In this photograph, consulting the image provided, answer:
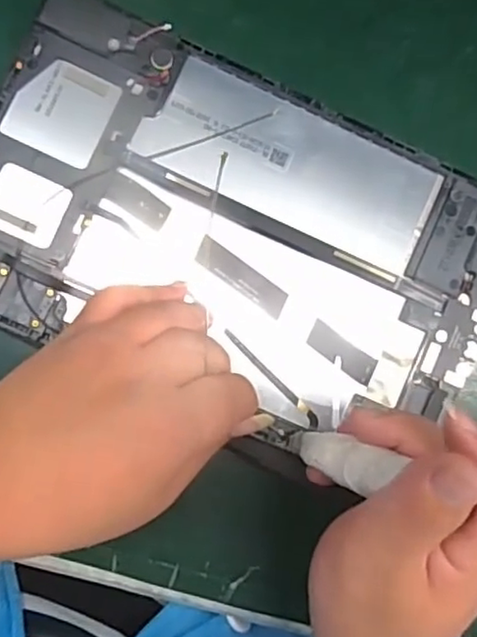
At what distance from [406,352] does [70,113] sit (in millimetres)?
185

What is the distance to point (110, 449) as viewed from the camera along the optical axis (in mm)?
214

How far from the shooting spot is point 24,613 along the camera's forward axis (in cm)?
26.0

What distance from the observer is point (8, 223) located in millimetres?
269

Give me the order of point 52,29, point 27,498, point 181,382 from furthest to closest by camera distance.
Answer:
point 52,29
point 181,382
point 27,498

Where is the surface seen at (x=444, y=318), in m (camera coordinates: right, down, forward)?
(0.093, 0.000, 0.289)

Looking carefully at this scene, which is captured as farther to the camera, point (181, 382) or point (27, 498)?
point (181, 382)

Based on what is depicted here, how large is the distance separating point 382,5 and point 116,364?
23.2 centimetres

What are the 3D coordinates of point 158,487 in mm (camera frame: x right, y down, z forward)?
(-29, 60, 226)

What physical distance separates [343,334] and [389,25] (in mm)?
162

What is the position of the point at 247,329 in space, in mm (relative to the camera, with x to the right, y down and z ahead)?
(4, 5, 280)

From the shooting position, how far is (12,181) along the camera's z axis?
10.64 inches

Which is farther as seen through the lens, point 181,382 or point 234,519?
point 234,519

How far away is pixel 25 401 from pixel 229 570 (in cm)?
13.9

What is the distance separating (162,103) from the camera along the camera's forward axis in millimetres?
280

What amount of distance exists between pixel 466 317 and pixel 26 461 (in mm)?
198

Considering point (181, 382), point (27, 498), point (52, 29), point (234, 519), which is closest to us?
point (27, 498)

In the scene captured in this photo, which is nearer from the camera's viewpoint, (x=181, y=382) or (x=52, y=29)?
(x=181, y=382)

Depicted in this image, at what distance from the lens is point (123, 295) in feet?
0.833

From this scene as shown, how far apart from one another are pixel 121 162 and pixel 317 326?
4.47 inches

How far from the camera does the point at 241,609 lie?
30.1 centimetres

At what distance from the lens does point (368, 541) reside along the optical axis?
21.4 centimetres

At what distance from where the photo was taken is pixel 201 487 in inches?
11.92
